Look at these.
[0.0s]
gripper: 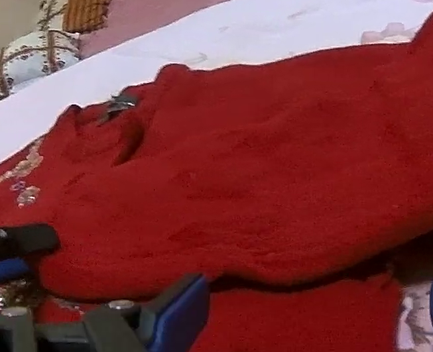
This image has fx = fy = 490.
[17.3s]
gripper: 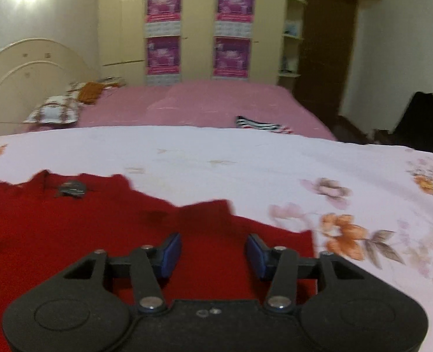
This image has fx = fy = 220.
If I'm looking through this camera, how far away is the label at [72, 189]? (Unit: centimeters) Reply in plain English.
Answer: I'd say 19.4 cm.
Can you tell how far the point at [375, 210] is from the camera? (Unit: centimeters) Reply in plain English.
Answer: 19.6 cm, roughly.
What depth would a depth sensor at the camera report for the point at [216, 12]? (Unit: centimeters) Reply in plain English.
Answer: That's 180.8 cm.
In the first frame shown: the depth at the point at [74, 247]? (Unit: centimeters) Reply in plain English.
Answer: Roughly 26.0 cm from the viewpoint.
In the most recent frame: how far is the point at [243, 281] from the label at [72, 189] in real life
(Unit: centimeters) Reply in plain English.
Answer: It comes to 19.2 cm.
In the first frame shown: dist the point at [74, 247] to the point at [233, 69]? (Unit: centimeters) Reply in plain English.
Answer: approx 16.8 cm
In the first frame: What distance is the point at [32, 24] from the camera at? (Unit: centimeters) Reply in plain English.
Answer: About 207.5 cm.
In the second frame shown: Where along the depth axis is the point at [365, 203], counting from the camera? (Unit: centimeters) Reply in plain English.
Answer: Around 20.6 cm.
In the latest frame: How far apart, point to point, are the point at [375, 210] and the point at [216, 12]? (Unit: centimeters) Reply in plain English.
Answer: 240.2 cm
